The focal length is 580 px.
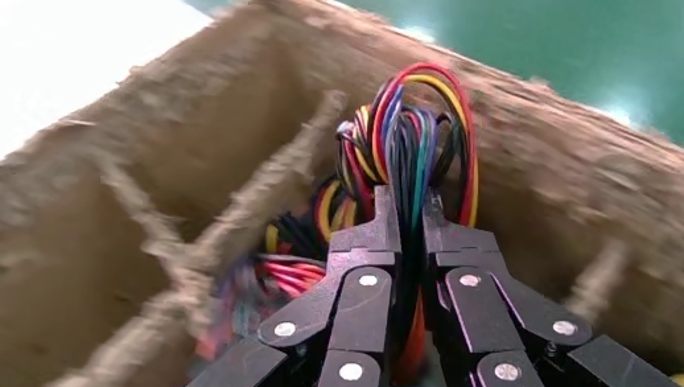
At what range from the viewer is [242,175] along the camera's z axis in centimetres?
28.4

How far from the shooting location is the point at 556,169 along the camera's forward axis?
0.595 feet

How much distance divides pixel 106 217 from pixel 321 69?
0.375ft

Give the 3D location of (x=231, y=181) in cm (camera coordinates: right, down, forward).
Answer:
(-5.3, -0.6, 28.3)

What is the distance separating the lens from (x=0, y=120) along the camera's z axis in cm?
67.2

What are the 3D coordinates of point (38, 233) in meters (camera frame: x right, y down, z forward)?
(-0.126, 0.017, 0.245)

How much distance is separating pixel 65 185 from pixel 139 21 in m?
0.58

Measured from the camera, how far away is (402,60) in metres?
0.21

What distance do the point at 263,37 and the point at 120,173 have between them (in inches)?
3.29

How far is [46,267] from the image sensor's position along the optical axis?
255 mm

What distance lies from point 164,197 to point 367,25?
0.12 meters

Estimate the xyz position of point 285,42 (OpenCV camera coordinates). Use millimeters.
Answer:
(-25, -67, 259)

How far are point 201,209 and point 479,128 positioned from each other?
146 millimetres

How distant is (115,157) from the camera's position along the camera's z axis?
0.797 ft

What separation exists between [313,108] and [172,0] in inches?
22.82

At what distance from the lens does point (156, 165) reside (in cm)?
25.6

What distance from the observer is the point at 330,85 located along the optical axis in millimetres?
254

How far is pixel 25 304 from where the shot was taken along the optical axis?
0.26m
